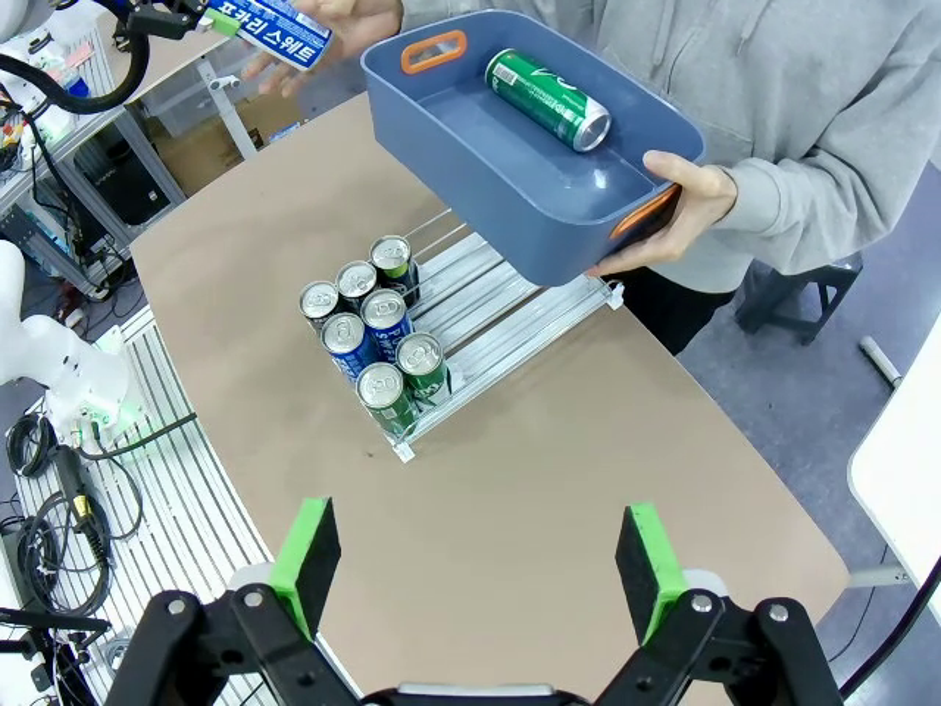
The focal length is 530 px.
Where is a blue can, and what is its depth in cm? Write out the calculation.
Location: (384, 309)
Edges: (371, 333), (407, 316)
Size in the image = sqrt((407 - 371)^2 + (333 - 316)^2) = 40 px
Actual size: about 4.5 cm
Distance from the camera = focal length * actual size / size in the image = 530 * 4.5 / 40 = 59.6 cm
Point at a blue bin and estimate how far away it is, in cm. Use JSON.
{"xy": [521, 197], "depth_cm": 37.8}
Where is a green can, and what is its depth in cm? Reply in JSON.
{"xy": [537, 91], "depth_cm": 47.3}
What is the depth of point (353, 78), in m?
2.237
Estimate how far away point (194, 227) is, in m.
0.851
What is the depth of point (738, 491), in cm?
62.5
